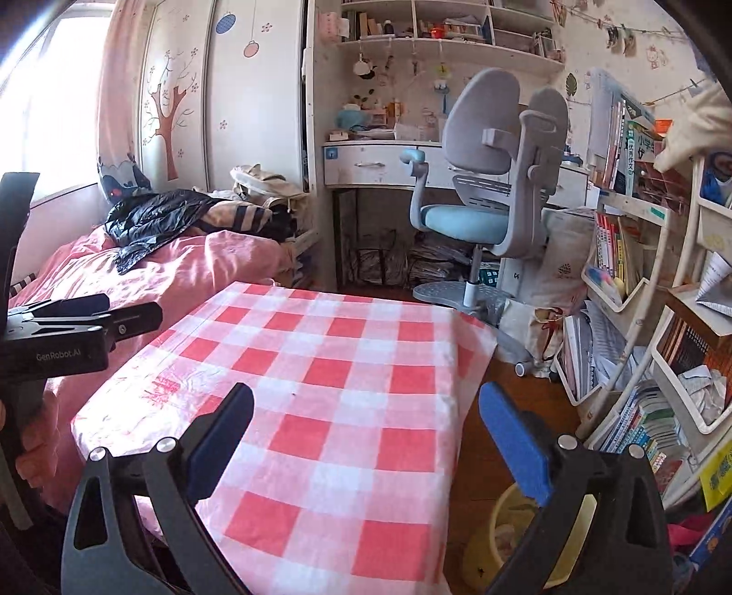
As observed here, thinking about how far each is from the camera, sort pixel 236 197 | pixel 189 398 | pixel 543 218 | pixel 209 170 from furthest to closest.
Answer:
pixel 209 170
pixel 236 197
pixel 543 218
pixel 189 398

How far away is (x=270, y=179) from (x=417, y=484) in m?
1.181

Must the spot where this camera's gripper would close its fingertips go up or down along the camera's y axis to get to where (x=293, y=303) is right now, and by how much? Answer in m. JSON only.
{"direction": "up", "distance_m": 0.044}

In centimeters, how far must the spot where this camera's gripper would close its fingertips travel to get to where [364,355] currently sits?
27.8

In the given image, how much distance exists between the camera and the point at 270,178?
3.449 ft

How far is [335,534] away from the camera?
7.07 inches

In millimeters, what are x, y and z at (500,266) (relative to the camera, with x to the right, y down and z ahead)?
(662, -204, 1269)

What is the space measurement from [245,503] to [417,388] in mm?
241

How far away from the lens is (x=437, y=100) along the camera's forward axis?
4.221 ft

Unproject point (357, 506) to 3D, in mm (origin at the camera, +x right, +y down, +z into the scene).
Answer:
(-7, 177, 205)

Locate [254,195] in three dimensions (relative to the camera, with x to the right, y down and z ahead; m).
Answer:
(-0.483, -0.488, 1.090)

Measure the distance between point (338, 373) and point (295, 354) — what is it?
80 mm

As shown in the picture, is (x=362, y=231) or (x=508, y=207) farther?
(x=362, y=231)

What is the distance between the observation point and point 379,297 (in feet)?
5.036

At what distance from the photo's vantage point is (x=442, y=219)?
0.766m

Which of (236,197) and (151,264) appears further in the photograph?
(236,197)

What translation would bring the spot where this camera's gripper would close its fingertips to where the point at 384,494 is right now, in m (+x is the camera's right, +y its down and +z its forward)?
(0.016, 0.133, 0.087)

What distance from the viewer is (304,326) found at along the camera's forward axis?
477 millimetres

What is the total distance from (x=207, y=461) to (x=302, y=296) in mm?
511

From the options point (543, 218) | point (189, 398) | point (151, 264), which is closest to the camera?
point (189, 398)

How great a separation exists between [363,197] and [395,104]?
645 millimetres

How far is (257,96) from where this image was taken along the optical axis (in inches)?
39.74

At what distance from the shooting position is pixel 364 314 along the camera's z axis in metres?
0.506

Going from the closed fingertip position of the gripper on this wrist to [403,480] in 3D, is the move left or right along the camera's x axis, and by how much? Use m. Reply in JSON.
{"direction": "right", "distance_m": 0.034}

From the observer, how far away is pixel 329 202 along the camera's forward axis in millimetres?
1326

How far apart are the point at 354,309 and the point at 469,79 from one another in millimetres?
1664

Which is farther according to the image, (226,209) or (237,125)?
(237,125)
